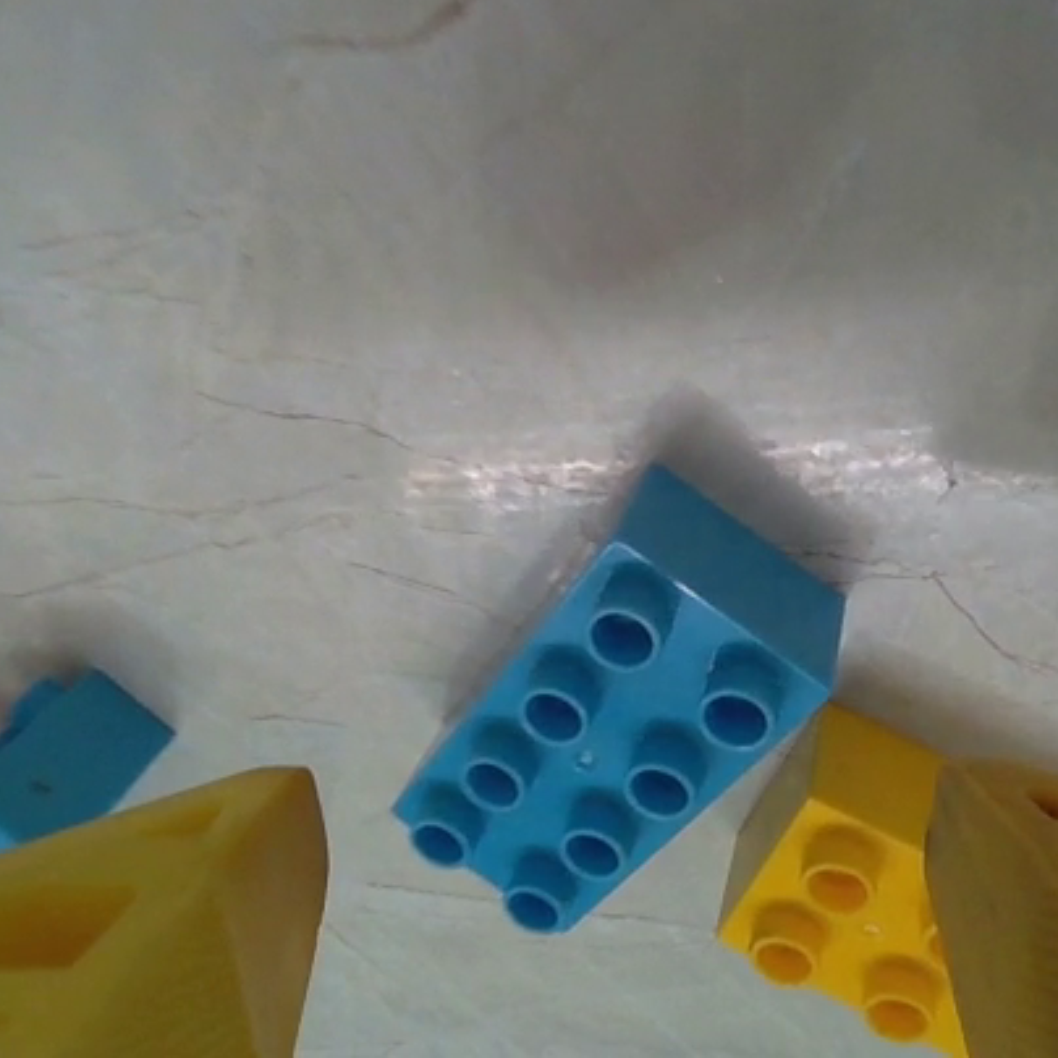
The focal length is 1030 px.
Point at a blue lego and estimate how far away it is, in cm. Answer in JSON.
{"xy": [619, 731], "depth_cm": 13.1}
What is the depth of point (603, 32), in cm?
11.2
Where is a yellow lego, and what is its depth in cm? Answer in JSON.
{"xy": [841, 889], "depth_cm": 13.1}
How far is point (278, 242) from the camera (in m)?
0.14
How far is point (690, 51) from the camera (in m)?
0.11
